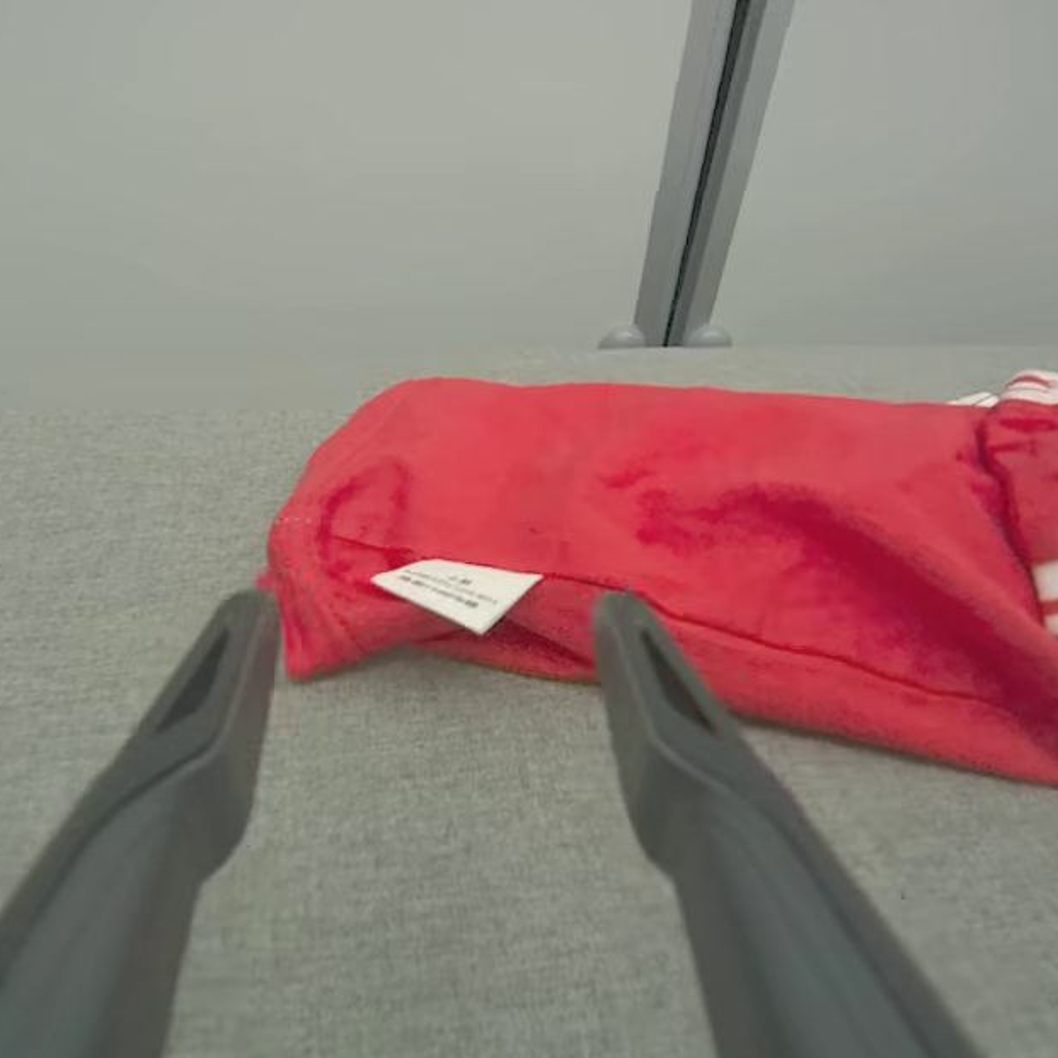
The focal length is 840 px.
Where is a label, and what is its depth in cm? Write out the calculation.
Pixel: (457, 590)
Edges: (373, 583), (514, 605)
Size in pixels = sqrt((514 - 373)^2 + (605 - 583)^2) = 143 px
Actual size: about 3.3 cm
Depth = focal length * actual size / size in pixels = 840 * 3.3 / 143 = 19.4 cm
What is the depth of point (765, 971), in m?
0.06
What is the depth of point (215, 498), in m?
0.26
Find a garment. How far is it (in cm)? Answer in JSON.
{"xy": [738, 535], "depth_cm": 19.7}
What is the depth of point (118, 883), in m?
0.07
